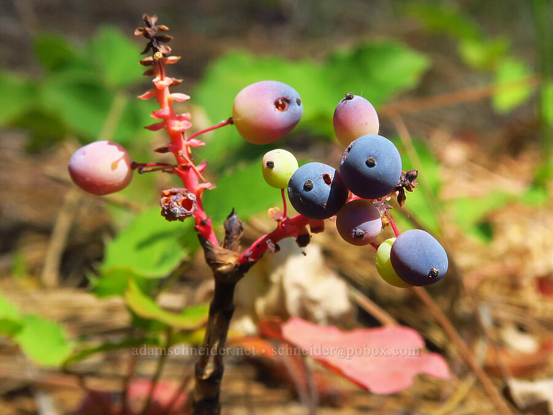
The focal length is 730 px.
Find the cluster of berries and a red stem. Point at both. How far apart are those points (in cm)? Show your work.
Cluster of berries: at (308, 179), depth ~ 9.0 cm
Red stem: at (182, 152), depth ~ 10.0 cm
Difference in the image plane ~ 1.7 cm
Depth difference = 10.0 - 9.0 = 1.0 cm
Total distance = sqrt(difference in the image plane**2 + depth difference**2) = sqrt(1.7**2 + 1.0**2) = 2.0 cm
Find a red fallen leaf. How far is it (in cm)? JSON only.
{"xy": [367, 354], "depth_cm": 13.5}
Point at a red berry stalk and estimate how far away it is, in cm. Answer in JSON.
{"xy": [175, 128], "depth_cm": 10.0}
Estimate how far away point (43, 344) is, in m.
0.14
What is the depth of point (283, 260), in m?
0.16
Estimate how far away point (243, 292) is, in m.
0.16
